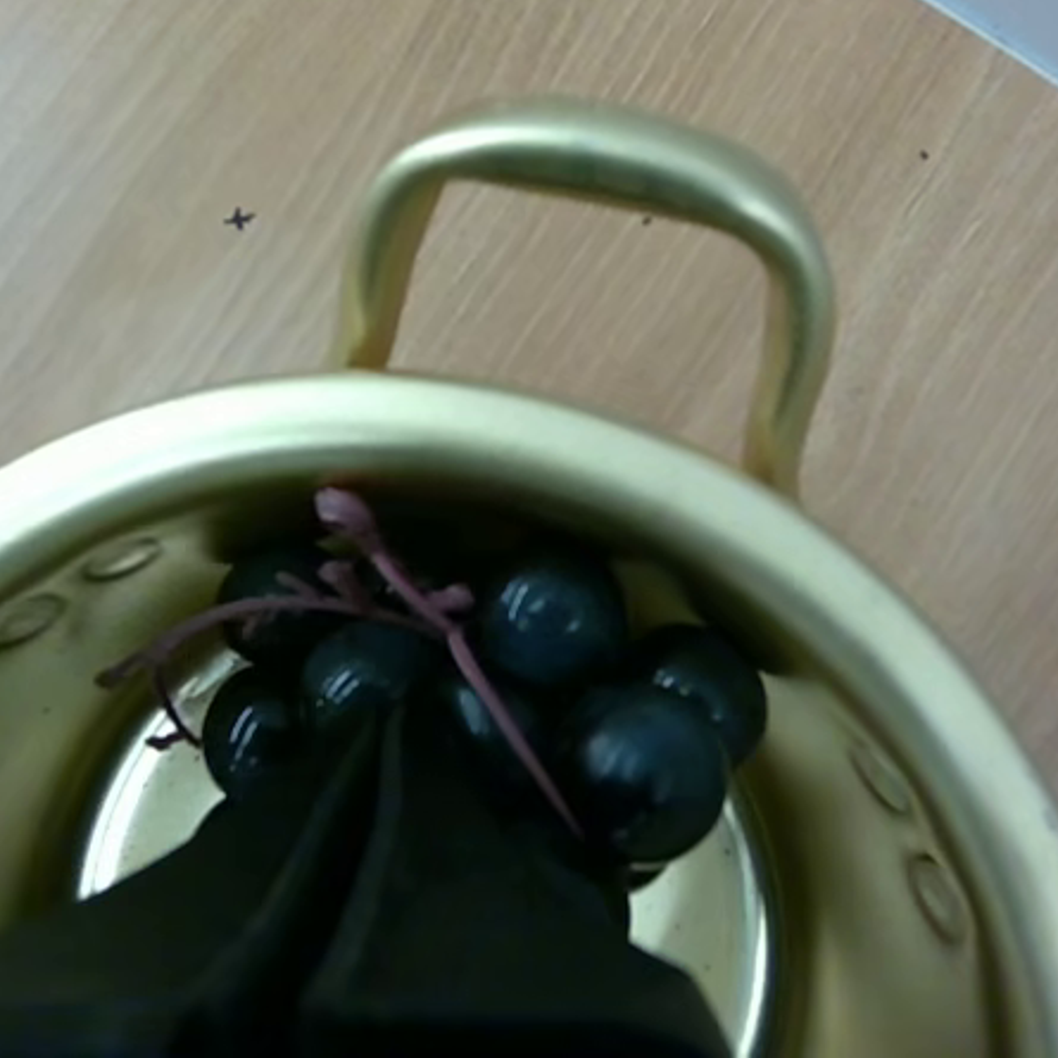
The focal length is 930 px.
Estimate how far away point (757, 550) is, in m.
0.101
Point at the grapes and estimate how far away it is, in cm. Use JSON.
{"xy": [559, 633], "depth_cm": 10.8}
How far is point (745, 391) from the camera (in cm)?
17.5
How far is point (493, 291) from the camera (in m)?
0.179
